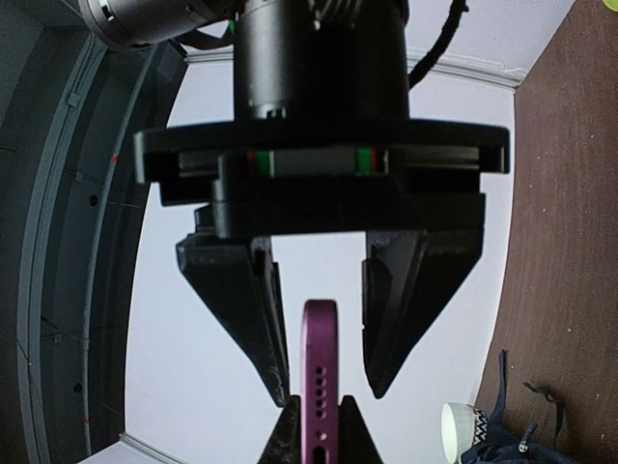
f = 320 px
Between the spot at (92, 372) and the spot at (263, 322), how far is it in mm? A rough figure will do. About 3372 mm.
Which of the two, the spot at (367, 75) or the spot at (92, 372), is further from the camera? The spot at (92, 372).
Camera-wise, the spot at (72, 359) or the spot at (263, 322), which is closer? The spot at (263, 322).
In this picture, how far from the camera is the spot at (261, 329) in mm? A rough figure will do. About 88 mm.
